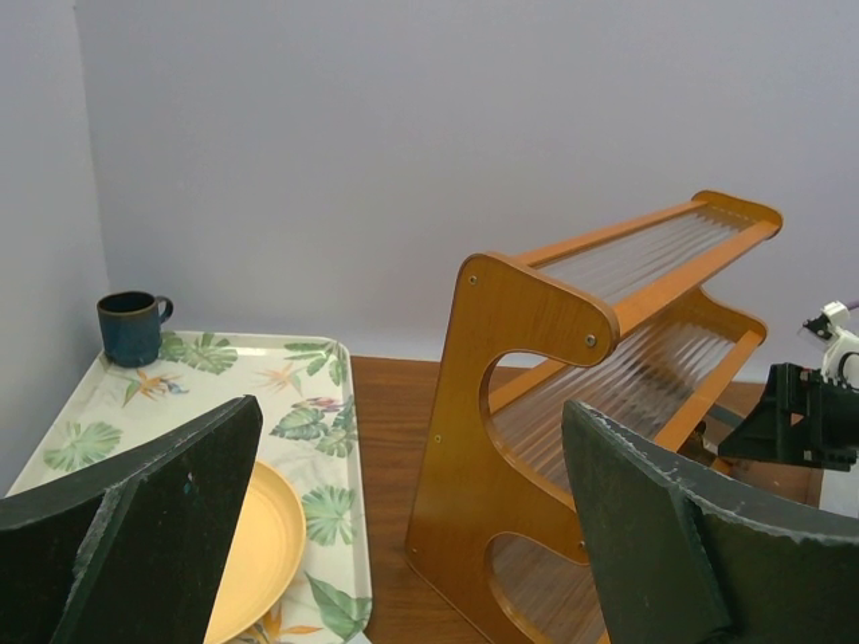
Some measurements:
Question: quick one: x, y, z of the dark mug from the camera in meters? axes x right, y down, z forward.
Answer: -0.359, -0.012, 0.609

